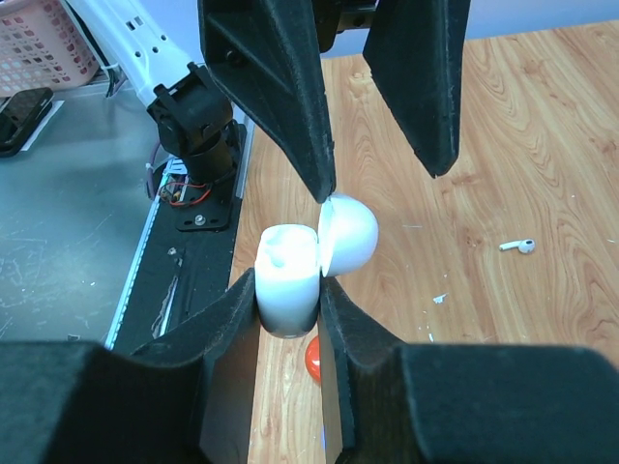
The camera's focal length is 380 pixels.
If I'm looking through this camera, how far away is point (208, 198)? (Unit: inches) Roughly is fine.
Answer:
20 inches
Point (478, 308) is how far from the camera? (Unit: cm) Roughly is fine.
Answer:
37 centimeters
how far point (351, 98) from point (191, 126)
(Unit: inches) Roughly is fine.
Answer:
11 inches
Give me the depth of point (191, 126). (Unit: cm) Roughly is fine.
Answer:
41 centimeters
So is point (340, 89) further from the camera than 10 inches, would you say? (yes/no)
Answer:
yes
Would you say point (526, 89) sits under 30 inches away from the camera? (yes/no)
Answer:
yes
